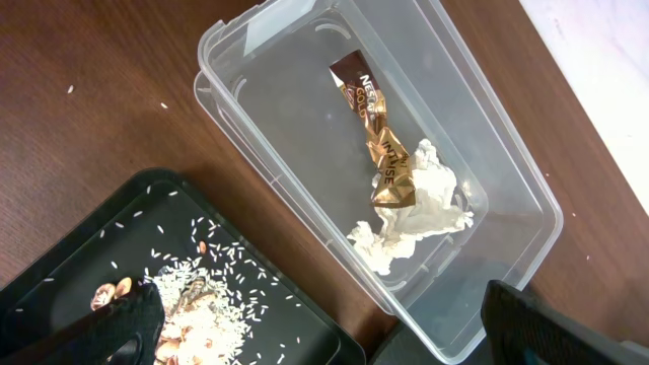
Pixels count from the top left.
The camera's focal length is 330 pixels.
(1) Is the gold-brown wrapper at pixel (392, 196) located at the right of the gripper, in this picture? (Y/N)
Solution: Y.
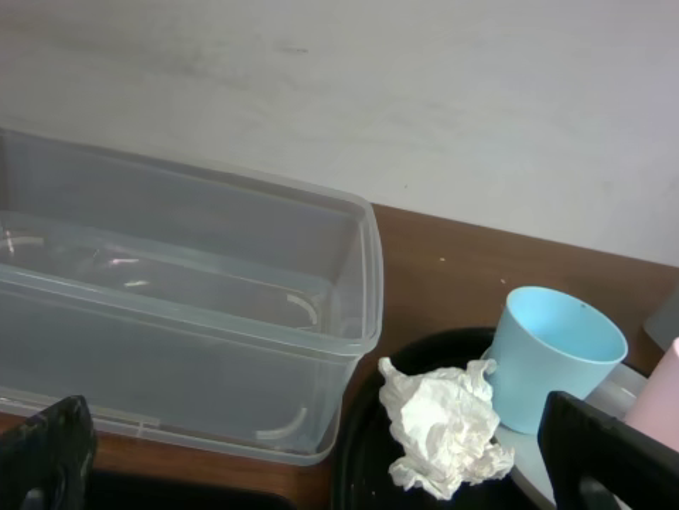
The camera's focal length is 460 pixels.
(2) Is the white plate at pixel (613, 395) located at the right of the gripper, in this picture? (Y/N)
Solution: Y.
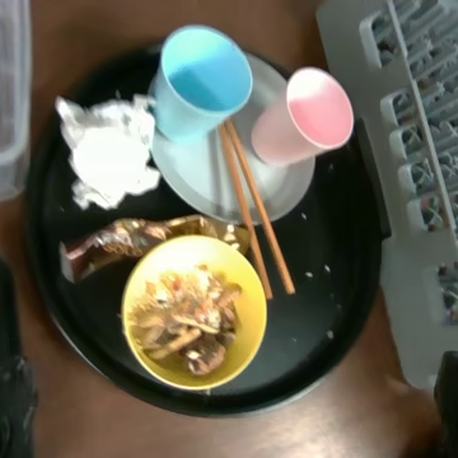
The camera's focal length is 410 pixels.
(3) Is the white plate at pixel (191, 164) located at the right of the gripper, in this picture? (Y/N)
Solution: N.
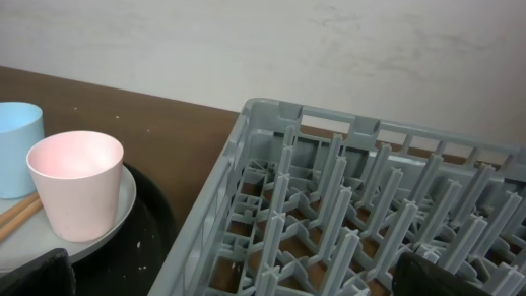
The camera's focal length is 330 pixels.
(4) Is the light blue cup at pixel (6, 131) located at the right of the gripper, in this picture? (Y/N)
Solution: N.
